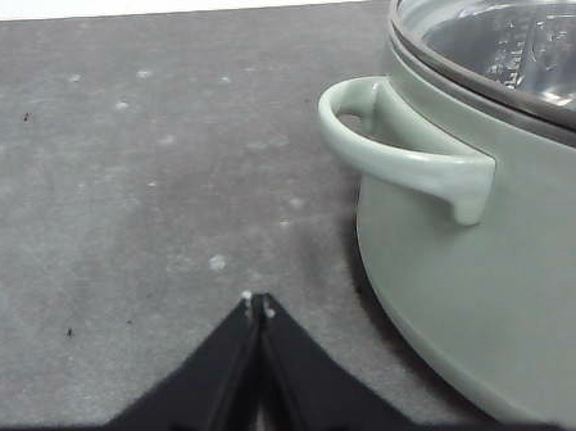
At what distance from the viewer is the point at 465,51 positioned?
11.99 inches

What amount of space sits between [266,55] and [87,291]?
1.170ft

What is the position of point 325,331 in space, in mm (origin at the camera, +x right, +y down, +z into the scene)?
(18, 57, 288)

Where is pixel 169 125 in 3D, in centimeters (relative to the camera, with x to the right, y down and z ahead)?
(-9.6, -7.4, 46.7)

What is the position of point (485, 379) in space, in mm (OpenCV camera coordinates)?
(71, 59, 216)

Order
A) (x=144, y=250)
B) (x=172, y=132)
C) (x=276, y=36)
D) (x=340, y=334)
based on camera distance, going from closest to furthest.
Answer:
1. (x=340, y=334)
2. (x=144, y=250)
3. (x=172, y=132)
4. (x=276, y=36)

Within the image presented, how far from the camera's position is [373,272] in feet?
0.88

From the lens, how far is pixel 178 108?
49.2 cm

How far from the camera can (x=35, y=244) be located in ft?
1.12

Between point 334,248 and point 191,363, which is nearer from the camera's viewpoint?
point 191,363

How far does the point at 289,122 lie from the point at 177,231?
0.16 metres

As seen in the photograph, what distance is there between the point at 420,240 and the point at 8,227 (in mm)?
259

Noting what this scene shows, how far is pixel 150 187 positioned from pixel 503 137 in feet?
0.87

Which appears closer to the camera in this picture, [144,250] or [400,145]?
[400,145]

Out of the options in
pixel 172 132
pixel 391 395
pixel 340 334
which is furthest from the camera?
pixel 172 132

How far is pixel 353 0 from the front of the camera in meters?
0.75

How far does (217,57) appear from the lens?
590 millimetres

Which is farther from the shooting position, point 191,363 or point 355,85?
point 355,85

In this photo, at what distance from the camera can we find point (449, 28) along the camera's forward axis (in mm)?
294

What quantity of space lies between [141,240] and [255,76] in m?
0.26

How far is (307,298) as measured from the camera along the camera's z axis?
307 millimetres

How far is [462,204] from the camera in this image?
18.9 centimetres

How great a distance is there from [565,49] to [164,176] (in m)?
0.26
